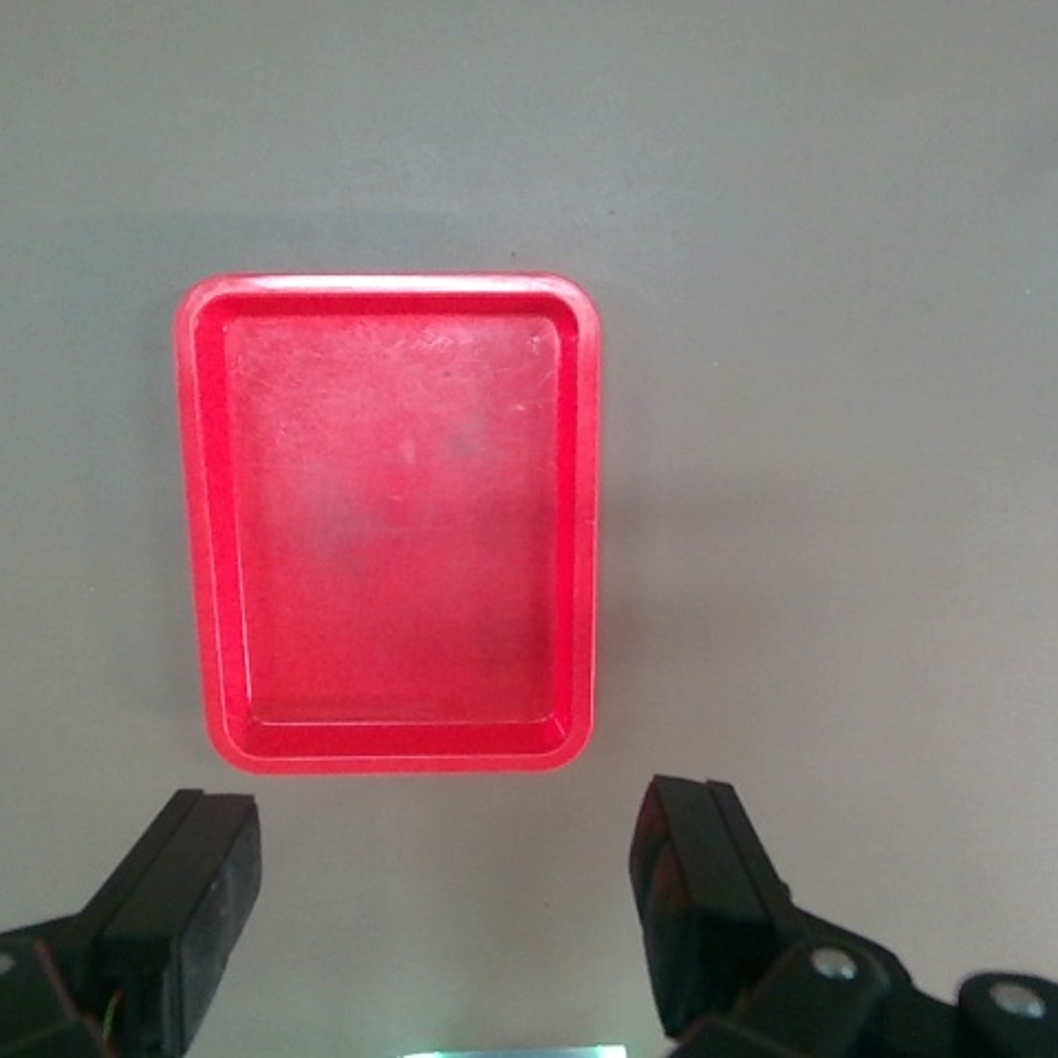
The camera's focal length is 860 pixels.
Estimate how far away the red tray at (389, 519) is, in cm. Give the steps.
True span ~ 33.0 cm
Opposite edges: (387, 276), (387, 772)
Span in the image = 772 - 276 = 496 px
Distance = focal length * true span / span in the image = 860 * 33.0 / 496 = 57.2 cm
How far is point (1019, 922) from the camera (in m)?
0.657
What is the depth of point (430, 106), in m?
0.528
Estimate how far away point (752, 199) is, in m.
0.542
